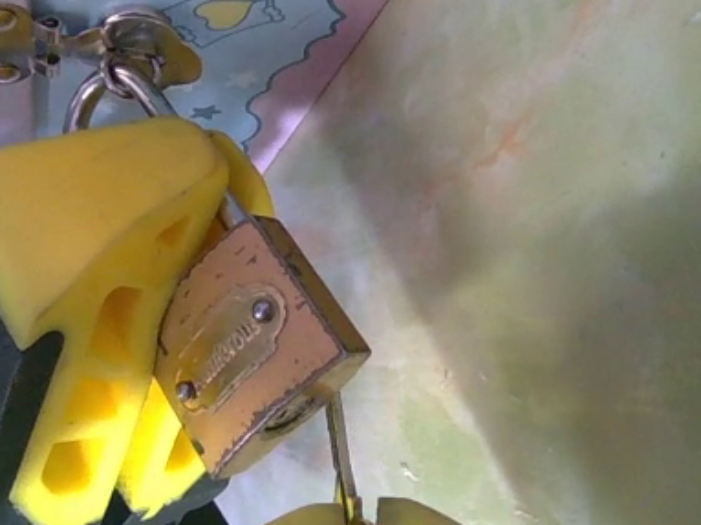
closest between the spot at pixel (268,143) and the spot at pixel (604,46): The spot at pixel (604,46)
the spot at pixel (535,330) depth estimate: 0.096m
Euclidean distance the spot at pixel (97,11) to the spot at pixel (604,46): 0.085m
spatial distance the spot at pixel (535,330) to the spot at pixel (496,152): 0.026m
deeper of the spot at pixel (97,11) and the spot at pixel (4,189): The spot at pixel (97,11)
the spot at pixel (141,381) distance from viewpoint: 0.108m
